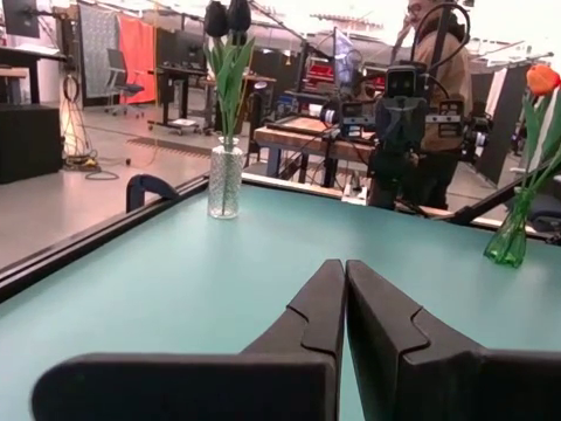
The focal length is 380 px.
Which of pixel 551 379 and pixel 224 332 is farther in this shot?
pixel 224 332

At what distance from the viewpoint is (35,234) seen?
2.444 meters

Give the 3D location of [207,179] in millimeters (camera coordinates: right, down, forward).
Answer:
(-153, -65, 817)

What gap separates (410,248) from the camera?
61.4 cm

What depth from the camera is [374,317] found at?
7.2cm

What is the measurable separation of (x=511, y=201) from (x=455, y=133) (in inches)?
8.45

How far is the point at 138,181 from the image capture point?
2.269 feet

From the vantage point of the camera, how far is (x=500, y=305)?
0.470m

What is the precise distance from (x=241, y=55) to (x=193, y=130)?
5.544 m

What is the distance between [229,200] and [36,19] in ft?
14.395

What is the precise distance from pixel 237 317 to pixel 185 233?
22.0cm

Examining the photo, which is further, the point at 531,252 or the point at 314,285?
the point at 531,252

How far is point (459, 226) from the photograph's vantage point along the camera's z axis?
739 millimetres

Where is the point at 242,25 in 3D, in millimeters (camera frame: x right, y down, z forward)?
(-52, -261, 539)

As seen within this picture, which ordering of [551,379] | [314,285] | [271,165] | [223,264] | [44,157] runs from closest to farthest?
[551,379] < [314,285] < [223,264] < [271,165] < [44,157]

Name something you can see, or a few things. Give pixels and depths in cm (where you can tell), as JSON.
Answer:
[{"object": "person", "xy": [442, 73]}, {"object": "green vase", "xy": [507, 239], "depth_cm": 60.4}, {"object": "clear vase", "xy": [223, 177]}]

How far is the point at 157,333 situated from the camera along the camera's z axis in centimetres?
36.3

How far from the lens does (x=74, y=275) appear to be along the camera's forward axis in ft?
1.450
